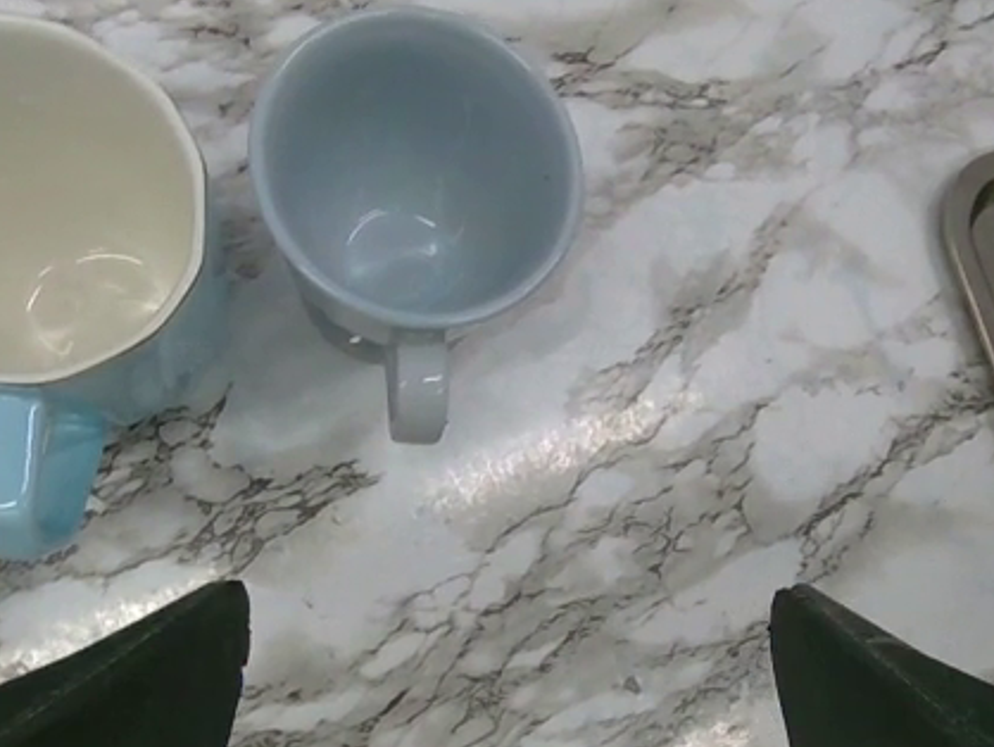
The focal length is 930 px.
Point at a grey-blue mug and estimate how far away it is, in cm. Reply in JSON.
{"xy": [414, 158], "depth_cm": 27.7}
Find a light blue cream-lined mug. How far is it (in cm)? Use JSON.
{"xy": [1, 193], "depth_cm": 23.7}
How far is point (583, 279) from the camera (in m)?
0.350
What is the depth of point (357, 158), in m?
0.270
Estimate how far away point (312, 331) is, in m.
0.322
